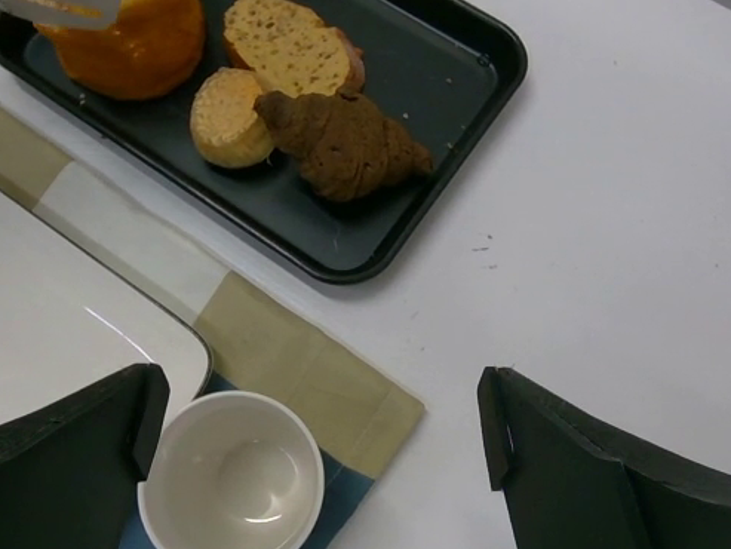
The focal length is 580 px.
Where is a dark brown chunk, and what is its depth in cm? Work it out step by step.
Location: (344, 143)
Edges: (299, 172), (377, 108)
Size in the image = sqrt((377 - 299)^2 + (172 - 108)^2) = 101 px
Actual size: about 6.5 cm
Distance from the camera = focal length * actual size / size in the image = 580 * 6.5 / 101 = 37.3 cm
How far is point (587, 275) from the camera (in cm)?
38.7
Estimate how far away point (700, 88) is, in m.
0.43
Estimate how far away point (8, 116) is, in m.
0.40
